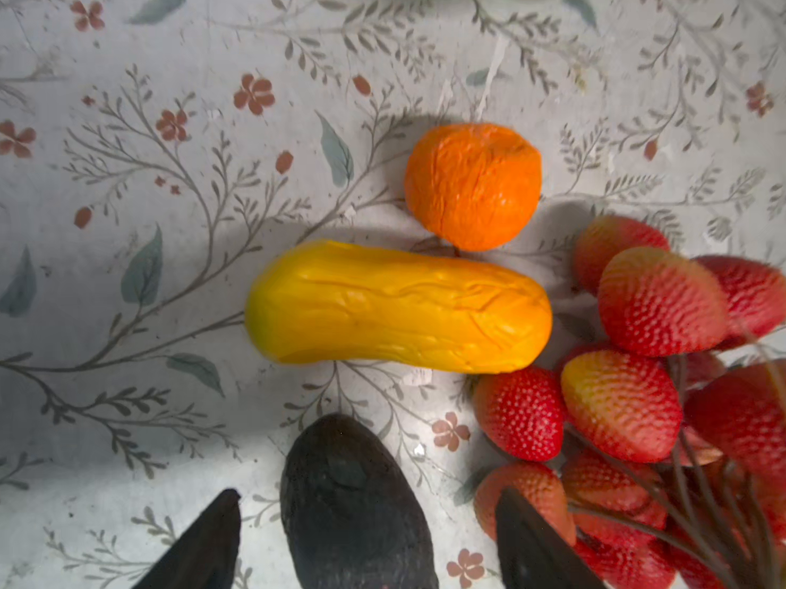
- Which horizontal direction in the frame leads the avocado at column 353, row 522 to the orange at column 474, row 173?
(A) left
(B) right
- B
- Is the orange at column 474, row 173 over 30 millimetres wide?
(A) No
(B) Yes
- B
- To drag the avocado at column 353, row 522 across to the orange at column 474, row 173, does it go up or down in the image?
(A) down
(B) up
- B
